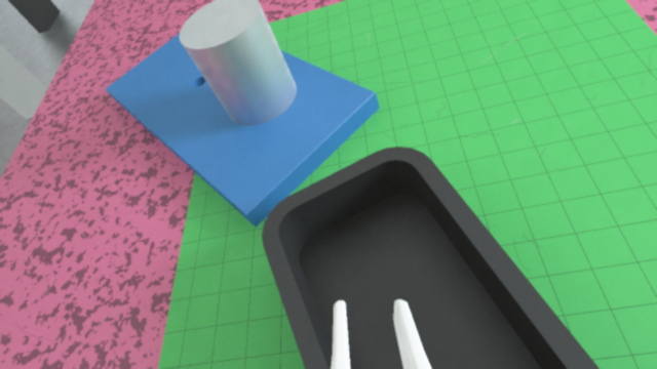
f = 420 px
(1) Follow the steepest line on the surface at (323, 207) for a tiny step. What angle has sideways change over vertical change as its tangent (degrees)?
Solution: 0
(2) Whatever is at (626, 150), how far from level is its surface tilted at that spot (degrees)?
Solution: 0
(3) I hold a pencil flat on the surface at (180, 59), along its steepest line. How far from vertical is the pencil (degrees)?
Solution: 90
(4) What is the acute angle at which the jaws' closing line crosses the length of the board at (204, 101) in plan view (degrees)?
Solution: 46
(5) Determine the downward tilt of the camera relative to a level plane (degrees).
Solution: 51
